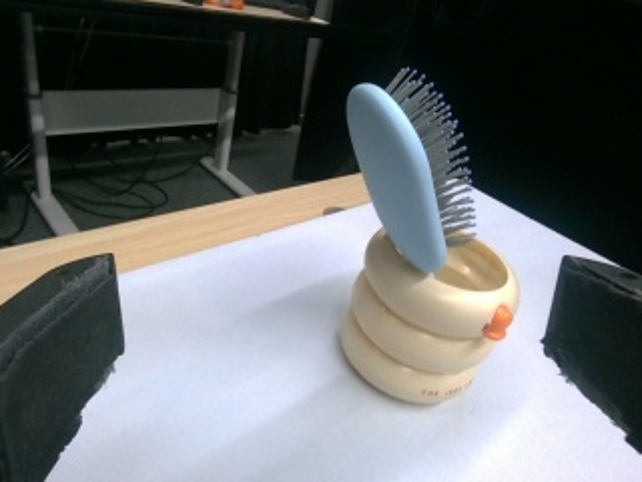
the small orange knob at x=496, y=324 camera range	261 millimeters
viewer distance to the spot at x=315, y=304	371 millimeters
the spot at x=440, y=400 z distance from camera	302 millimeters
